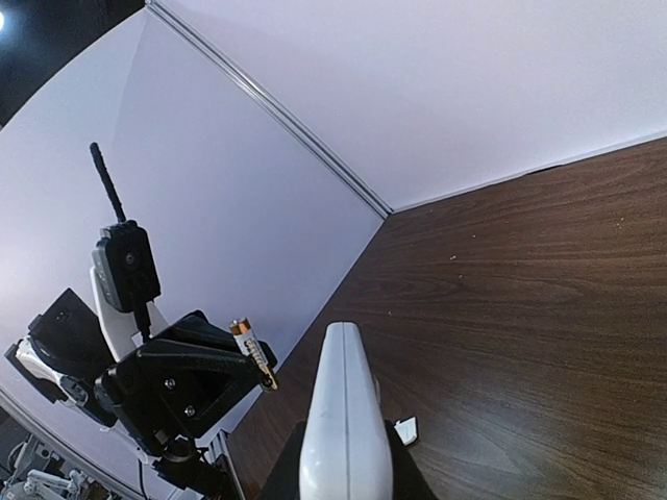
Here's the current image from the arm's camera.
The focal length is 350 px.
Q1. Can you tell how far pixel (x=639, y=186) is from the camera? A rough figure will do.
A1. 31 cm

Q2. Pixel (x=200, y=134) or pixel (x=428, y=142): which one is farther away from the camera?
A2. pixel (x=200, y=134)

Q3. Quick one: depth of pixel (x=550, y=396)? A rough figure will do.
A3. 26 cm

